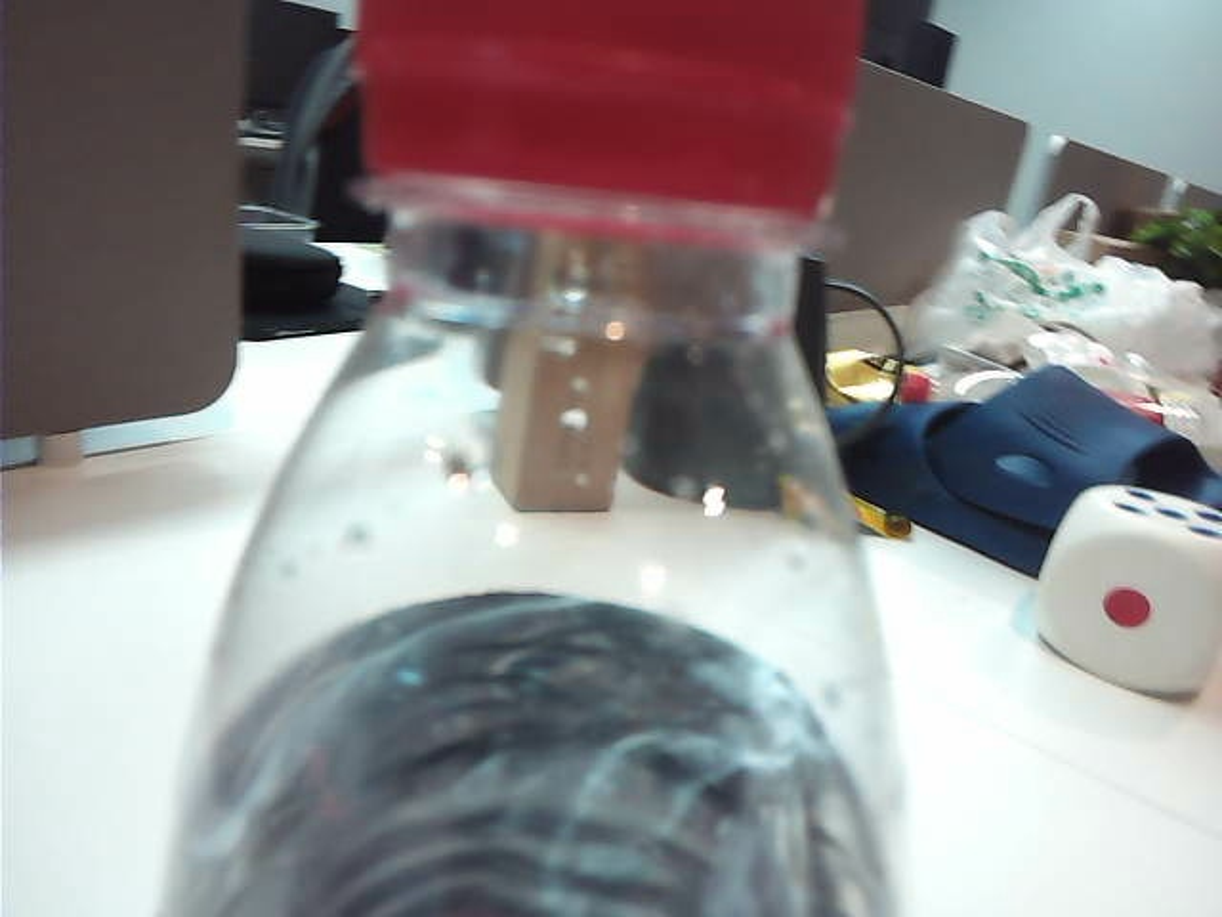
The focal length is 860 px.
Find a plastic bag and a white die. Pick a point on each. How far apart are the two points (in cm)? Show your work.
Plastic bag: at (1012, 281), depth ~ 109.8 cm
White die: at (1131, 577), depth ~ 41.3 cm
Gap across the image ~ 37.5 cm
Depth gap = 109.8 - 41.3 = 68.5 cm
Straight-line distance = sqrt(gap across the image**2 + depth gap**2) = sqrt(37.5**2 + 68.5**2) = 78.1 cm
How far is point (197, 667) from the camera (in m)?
0.347
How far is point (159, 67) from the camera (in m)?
0.452
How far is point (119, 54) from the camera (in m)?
0.435
